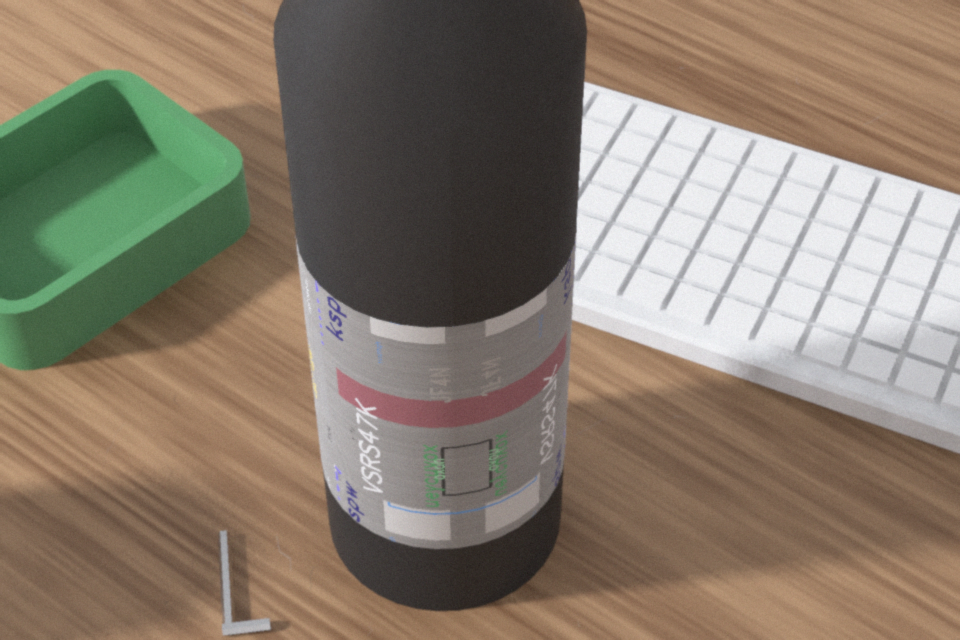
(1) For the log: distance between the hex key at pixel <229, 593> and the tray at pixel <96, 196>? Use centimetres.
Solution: 22.3cm
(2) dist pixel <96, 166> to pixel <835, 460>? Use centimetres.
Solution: 35.2cm
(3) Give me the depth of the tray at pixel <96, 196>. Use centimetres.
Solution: 77.4cm
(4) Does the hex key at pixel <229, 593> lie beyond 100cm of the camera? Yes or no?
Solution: no
